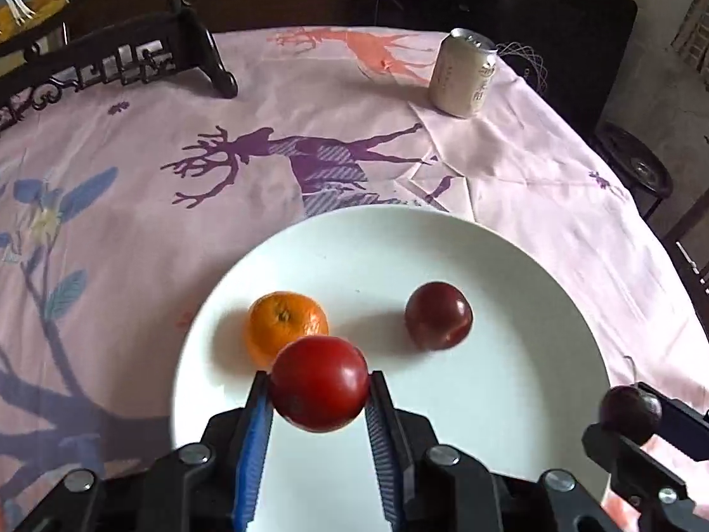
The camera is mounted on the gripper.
What width must the gripper clear to close on the dark red plum near (439, 314)? (Unit: millimetres) Number only.
39
Tell me: the dark carved stand near (63, 83) or the bright red round fruit near (319, 392), which is nearer the camera?
bright red round fruit
